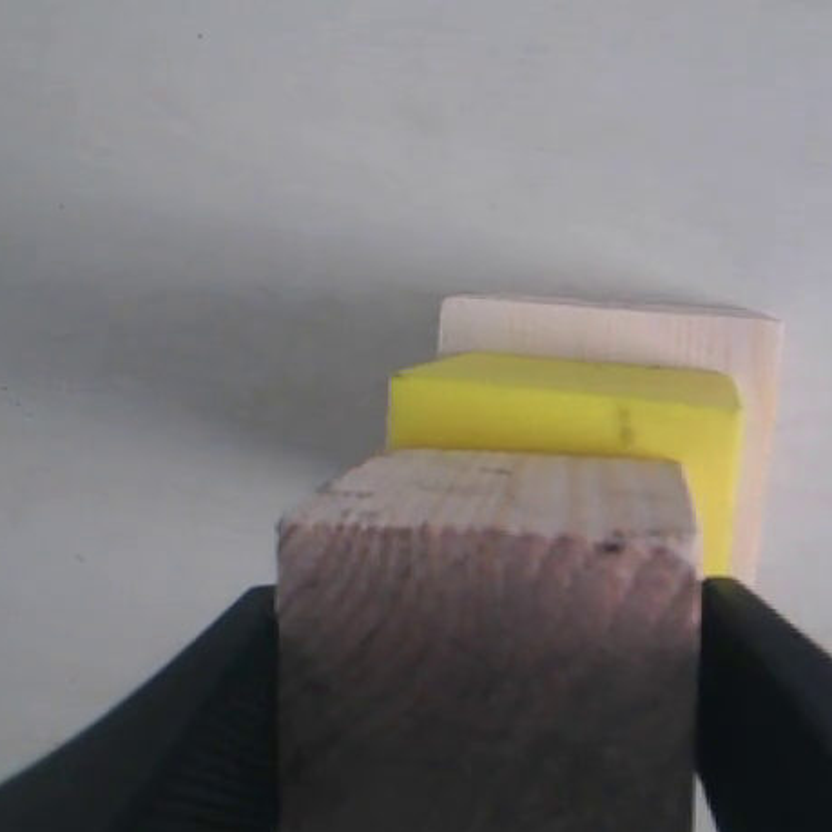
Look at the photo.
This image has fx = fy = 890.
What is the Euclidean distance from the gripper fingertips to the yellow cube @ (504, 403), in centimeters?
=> around 4.7 cm
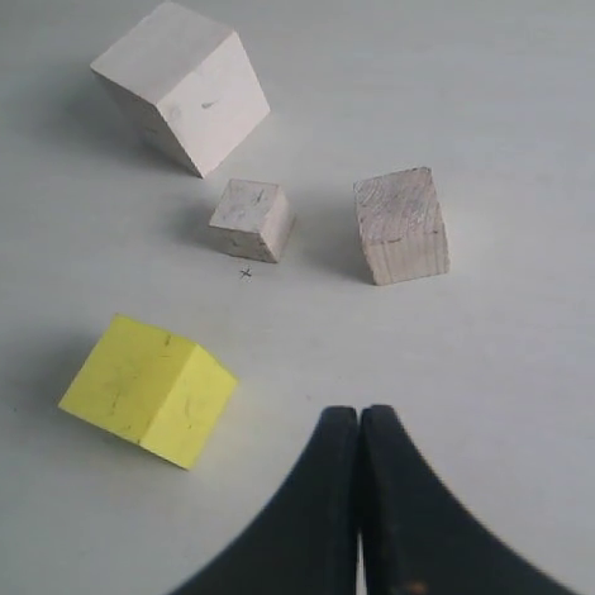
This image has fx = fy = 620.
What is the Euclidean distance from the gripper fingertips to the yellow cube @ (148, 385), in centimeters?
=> around 24.6 cm
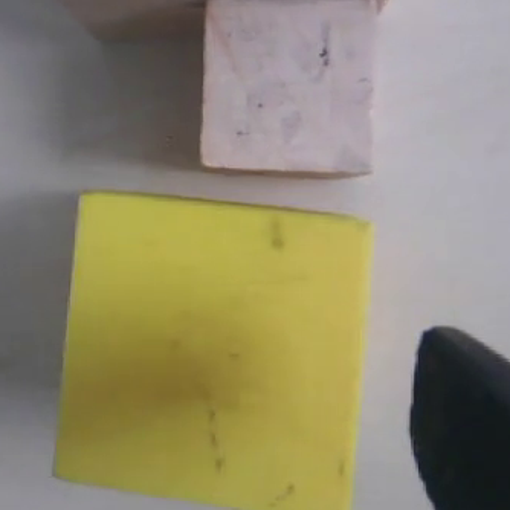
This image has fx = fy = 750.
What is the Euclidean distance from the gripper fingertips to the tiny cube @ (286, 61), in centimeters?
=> around 8.4 cm
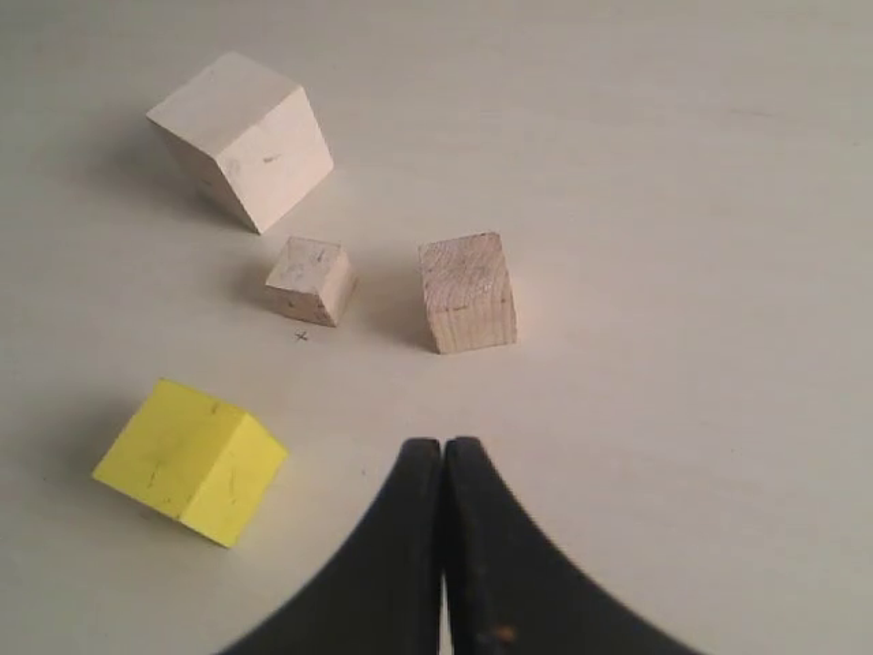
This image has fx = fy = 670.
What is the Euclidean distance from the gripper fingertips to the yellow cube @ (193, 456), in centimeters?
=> around 25.5 cm
